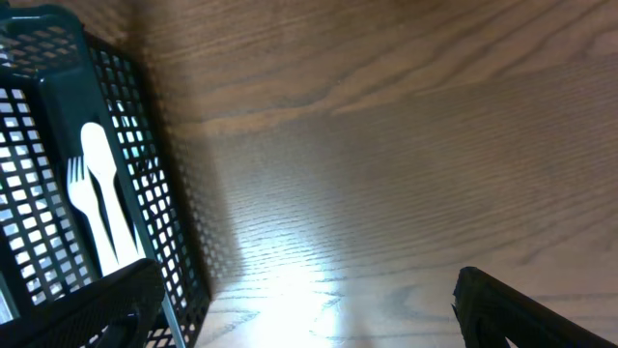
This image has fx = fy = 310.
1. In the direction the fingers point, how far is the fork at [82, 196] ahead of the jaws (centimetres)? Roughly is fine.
Approx. 19 cm.
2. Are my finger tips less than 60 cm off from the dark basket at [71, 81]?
Yes.
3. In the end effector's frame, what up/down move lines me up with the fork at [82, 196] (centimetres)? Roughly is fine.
Down 7 cm.
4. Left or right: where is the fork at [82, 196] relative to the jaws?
Left.
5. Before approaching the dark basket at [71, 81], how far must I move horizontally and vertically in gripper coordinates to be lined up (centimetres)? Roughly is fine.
Left 22 cm, up 3 cm.
